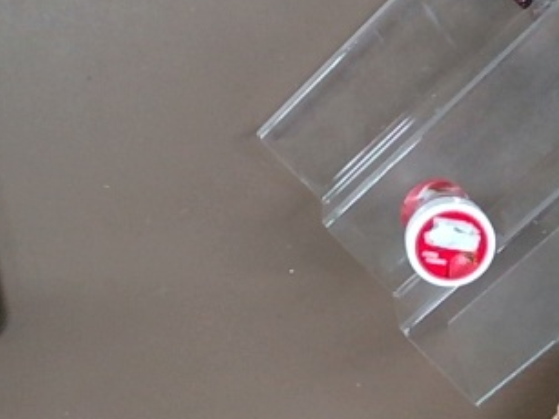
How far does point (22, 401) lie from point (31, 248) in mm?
146

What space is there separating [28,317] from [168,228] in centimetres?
15.1

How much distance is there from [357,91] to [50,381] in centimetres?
37.3

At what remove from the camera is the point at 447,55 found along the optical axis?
1.819 feet

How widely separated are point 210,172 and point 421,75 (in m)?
0.187

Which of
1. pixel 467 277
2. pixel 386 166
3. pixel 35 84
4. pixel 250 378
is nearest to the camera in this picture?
pixel 467 277

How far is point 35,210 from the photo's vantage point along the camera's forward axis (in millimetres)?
623

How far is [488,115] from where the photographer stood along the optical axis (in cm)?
56.3

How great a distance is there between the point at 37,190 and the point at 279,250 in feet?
0.676

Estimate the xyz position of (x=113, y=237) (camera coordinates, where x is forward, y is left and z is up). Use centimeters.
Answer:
(62.0, 13.8, -2.4)

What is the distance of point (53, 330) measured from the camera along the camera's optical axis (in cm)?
64.7

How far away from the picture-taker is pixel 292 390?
0.638 meters

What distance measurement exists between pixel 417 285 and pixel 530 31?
0.681 feet

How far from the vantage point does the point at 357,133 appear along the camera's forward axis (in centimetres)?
57.7

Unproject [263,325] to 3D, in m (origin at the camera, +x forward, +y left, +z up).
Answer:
(0.625, 0.014, -0.100)

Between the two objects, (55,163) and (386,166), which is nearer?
(386,166)

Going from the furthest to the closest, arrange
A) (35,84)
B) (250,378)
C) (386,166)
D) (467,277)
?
1. (250,378)
2. (35,84)
3. (386,166)
4. (467,277)

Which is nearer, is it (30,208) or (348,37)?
(348,37)

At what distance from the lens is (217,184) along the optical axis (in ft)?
1.966

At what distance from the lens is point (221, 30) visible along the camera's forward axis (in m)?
0.568

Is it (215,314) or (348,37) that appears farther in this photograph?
(215,314)

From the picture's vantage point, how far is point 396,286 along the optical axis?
55.5 centimetres

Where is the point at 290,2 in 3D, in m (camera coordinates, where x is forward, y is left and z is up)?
(0.557, -0.009, 0.158)
